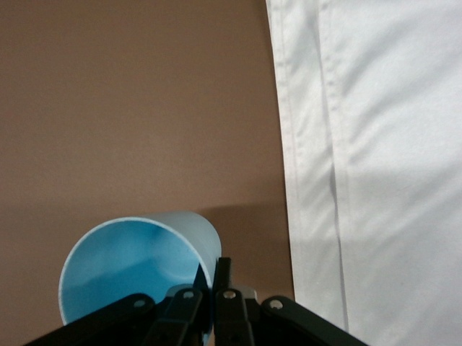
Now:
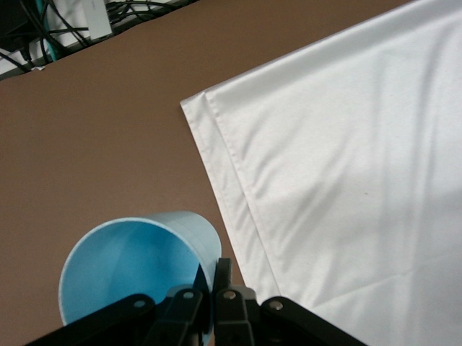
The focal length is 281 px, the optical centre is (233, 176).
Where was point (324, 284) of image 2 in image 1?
[420, 321]
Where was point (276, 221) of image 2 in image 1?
[371, 207]
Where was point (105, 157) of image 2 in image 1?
[112, 33]
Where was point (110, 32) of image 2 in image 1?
out of view
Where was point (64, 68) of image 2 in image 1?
out of view
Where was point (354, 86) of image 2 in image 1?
out of view
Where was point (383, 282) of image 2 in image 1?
out of view
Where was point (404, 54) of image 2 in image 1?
out of view
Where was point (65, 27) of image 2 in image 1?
out of view
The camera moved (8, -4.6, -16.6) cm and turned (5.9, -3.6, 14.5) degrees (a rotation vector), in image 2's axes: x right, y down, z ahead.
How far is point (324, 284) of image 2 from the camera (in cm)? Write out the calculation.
Match in image 1: (420, 321)
Lens distortion: small
Without the rotation = (420, 321) rotated by (-5.9, 3.6, -14.5) degrees = (496, 307)
Parallax in x = 496 − 324 = 172 px
Pixels from centre = 496 − 233 = 263 px
Depth = (focal length × move right − pixels from centre × move ahead) ÷ parallax = (281 × 8 − 263 × (-16.6)) ÷ 172 = (2248 − (-4365.8)) ÷ 172 = 6613.8 ÷ 172 = 38.5 cm
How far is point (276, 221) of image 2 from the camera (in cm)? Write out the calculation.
Match in image 1: (371, 207)
Lens distortion: small
Without the rotation = (371, 207) rotated by (-5.9, 3.6, -14.5) degrees = (402, 198)
Parallax in x = 402 − 276 = 126 px
Pixels from centre = 402 − 233 = 169 px
Depth = (focal length × move right − pixels from centre × move ahead) ÷ parallax = (281 × 8 − 169 × (-16.6)) ÷ 126 = (2248 − (-2805.4)) ÷ 126 = 5053.4 ÷ 126 = 40.1 cm
